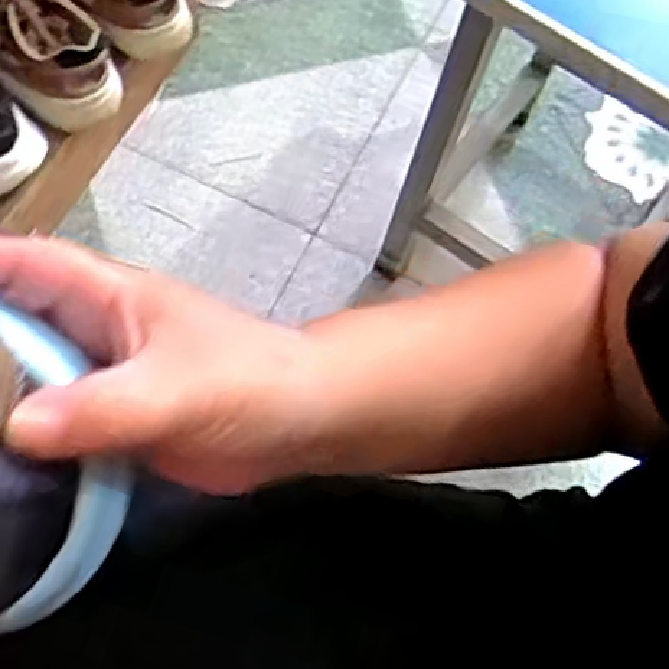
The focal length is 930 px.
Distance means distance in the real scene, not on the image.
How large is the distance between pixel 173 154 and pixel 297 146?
13.8 centimetres

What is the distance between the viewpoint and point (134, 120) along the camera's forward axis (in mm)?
1015

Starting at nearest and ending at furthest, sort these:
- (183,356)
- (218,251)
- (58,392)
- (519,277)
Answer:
(58,392) < (183,356) < (519,277) < (218,251)

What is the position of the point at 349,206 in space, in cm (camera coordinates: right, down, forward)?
(1.7, -14.0, 101.3)

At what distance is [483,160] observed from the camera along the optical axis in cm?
104.6

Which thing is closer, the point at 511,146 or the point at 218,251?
the point at 218,251

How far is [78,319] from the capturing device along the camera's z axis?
0.945ft

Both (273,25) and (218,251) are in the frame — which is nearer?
(218,251)

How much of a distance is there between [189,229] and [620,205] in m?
0.485

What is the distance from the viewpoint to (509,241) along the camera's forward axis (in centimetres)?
103.2

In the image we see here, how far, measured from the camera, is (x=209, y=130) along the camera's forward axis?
102.7 cm

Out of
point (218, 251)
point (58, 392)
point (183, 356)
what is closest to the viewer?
point (58, 392)

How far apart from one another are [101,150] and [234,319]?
2.621ft

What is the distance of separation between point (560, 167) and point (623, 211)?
8.6cm

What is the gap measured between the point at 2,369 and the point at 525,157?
35.59 inches

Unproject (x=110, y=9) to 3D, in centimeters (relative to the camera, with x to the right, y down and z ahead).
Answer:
(-22.3, -32.3, 88.7)

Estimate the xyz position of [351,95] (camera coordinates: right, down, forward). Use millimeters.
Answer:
(20, -279, 1067)

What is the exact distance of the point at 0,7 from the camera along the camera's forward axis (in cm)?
84.1

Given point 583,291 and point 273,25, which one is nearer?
point 583,291

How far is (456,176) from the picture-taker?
100.1cm

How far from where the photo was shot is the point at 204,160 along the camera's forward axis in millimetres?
1011

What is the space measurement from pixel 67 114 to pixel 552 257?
582mm

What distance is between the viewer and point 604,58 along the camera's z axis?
0.556 meters
